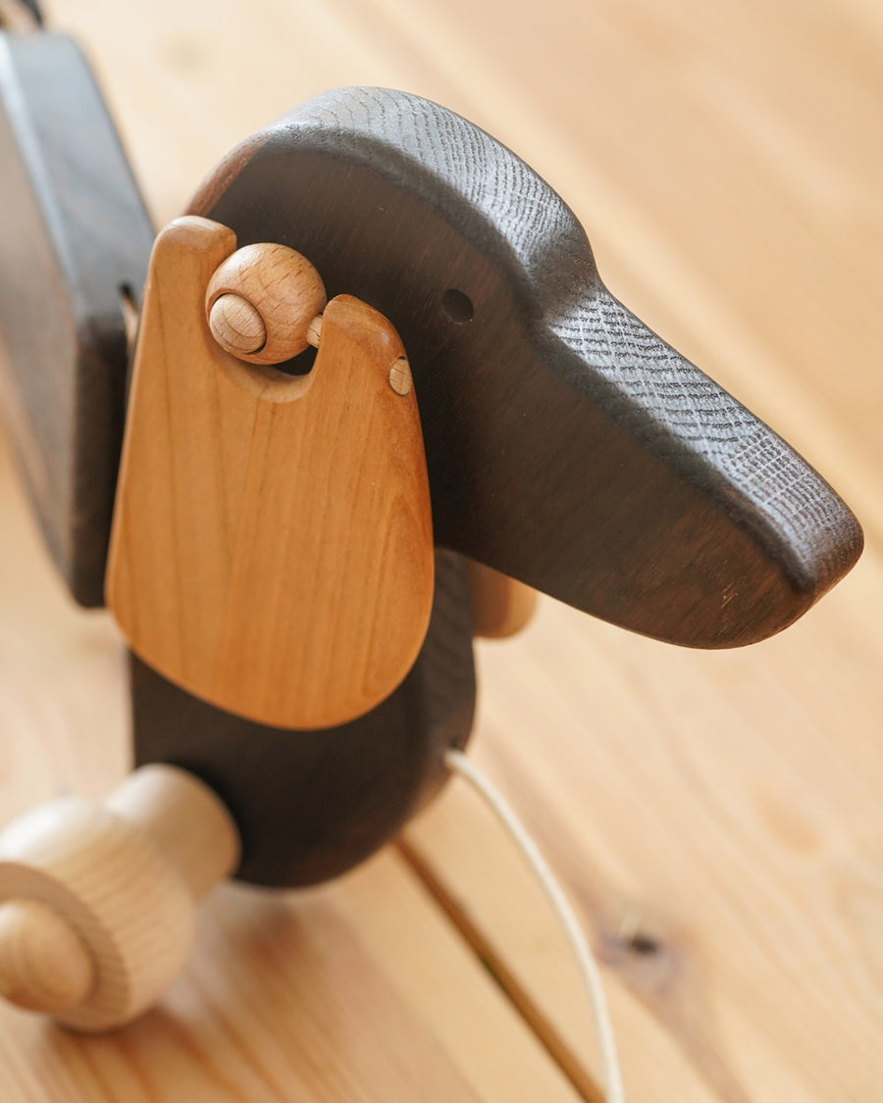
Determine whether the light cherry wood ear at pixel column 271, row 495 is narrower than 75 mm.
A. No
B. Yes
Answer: B. Yes
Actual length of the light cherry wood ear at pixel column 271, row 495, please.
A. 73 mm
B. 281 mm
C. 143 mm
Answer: A. 73 mm
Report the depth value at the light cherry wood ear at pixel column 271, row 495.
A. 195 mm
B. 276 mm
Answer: B. 276 mm
